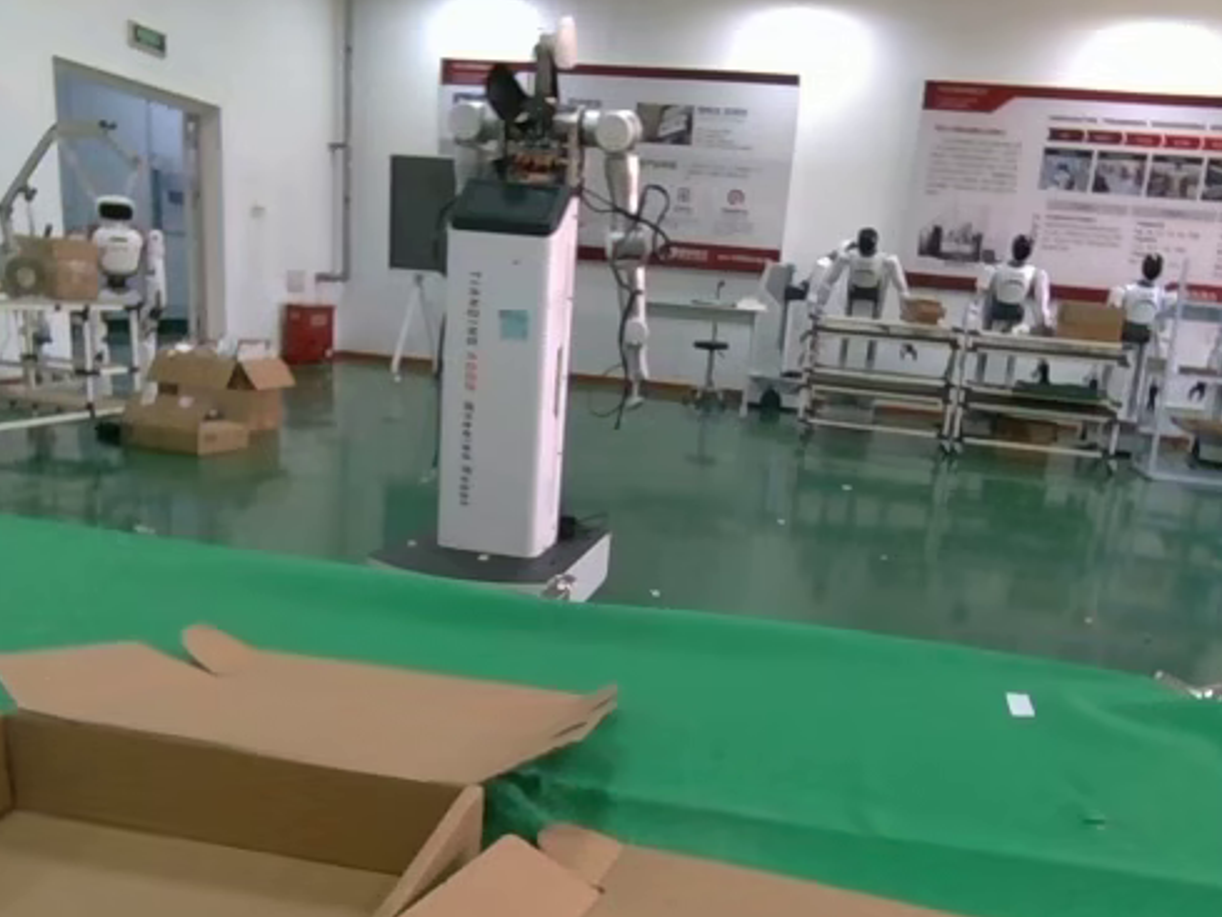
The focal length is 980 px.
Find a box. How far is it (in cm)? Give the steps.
Position in the image: (1083, 323)
Opposite edges: (1059, 319), (1123, 325)
Span in the image = √((1123 - 1059)² + (325 - 319)²) = 64 px
Actual span ≈ 37.6 cm
Depth = focal length · actual span / span in the image = 980 · 37.6 / 64 = 575.8 cm
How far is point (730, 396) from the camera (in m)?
6.764
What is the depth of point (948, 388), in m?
6.059
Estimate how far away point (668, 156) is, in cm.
650.6
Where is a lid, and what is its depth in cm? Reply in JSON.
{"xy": [393, 723], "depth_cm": 58.1}
